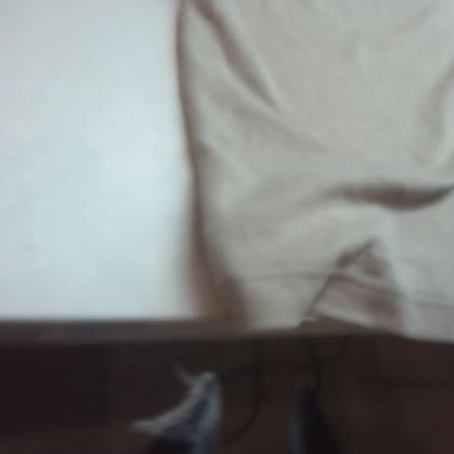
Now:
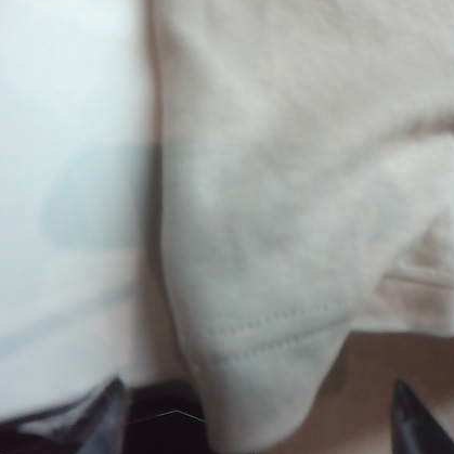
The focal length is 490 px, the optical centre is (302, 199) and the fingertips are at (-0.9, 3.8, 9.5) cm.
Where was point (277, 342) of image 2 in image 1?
[271, 277]
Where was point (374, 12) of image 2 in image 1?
[315, 140]
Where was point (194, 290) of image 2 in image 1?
[222, 250]
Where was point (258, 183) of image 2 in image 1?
[254, 205]
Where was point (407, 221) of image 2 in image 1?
[350, 238]
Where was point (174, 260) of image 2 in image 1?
[210, 237]
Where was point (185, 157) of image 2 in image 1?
[213, 192]
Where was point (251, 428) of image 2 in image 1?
[260, 315]
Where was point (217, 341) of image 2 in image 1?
[237, 272]
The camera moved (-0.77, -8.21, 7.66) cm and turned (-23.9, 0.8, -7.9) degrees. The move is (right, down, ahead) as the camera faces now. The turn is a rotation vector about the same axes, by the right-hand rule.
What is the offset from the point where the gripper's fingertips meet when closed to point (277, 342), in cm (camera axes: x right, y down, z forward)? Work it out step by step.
In image 1: (271, 277)
Lens distortion: small
Corrected for the turn = (271, 277) rotated by (23.9, -0.8, 7.9) degrees = (267, 64)
Disparity in y = 64 − 342 = -278 px
Pixels from centre = 64 − 199 = -135 px
Depth = (focal length × move down − pixels from centre × move ahead) ÷ disparity = (490 × (-8.21) − (-135) × 7.66) ÷ (-278) = (-4022.9 − (-1034.1)) ÷ (-278) = -2988.8 ÷ (-278) = 10.8 cm
Right of the camera = (x − centre x) × depth ÷ focal length = (277 − 302) × 10.8 ÷ 490 = -0.6 cm
Down from the camera = (y − centre y) × depth ÷ focal length = (342 − 199) × 10.8 ÷ 490 = 3.2 cm
Offset = (right, down, depth) − fingertips = (-0.6, 3.2, 10.8) − (-0.9, 3.8, 9.5) = (0.3, -0.6, 1.3) cm
Would closing now pinch that exact spot? maybe
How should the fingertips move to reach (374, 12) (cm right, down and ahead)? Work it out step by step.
In image 1: (315, 140)
Lens distortion: small
Corrected for the turn = (315, 140) rotated by (23.9, -0.8, 7.9) degrees = (334, -89)
Disparity in y = -89 − 12 = -101 px
Pixels from centre = -89 − 199 = -288 px
Depth = (focal length × move down − pixels from centre × move ahead) ÷ disparity = (490 × (-8.21) − (-288) × 7.66) ÷ (-101) = (-4022.9 − (-2206.08)) ÷ (-101) = -1816.82 ÷ (-101) = 18.0 cm
Right of the camera = (x − centre x) × depth ÷ focal length = (374 − 302) × 18.0 ÷ 490 = 2.6 cm
Down from the camera = (y − centre y) × depth ÷ focal length = (12 − 199) × 18.0 ÷ 490 = -6.9 cm
Offset = (right, down, depth) − fingertips = (2.6, -6.9, 18.0) − (-0.9, 3.8, 9.5) = (3.5, -10.7, 8.5) cm
Would closing now pinch that exact spot? no
